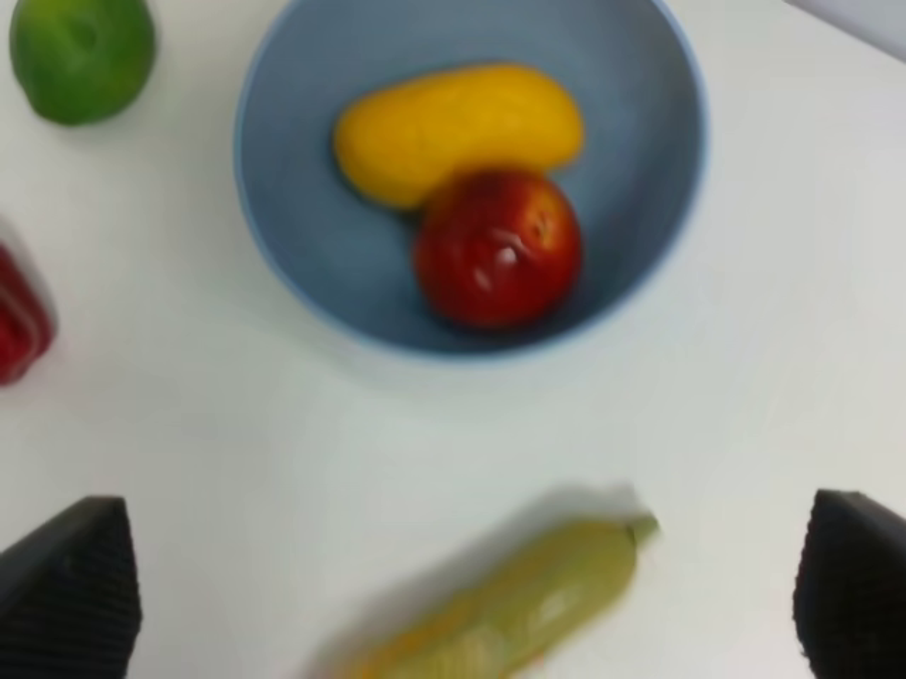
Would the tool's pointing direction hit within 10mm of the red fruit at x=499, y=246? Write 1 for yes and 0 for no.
0
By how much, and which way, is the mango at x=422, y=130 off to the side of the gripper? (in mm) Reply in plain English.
Close to 16mm left.
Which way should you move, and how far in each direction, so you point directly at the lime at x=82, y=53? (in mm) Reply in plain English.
170mm left and 47mm up, then it's aligned.
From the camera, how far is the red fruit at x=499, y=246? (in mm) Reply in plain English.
About 354mm.
